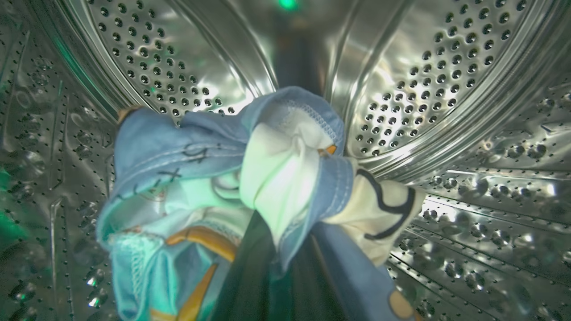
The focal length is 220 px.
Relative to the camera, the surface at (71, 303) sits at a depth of 160 mm.
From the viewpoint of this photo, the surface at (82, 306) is 163 mm away.
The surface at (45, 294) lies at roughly 151 mm from the camera.
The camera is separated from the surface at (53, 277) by 162 mm.
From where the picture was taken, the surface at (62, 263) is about 173 mm away.
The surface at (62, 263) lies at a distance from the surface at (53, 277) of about 13 mm.
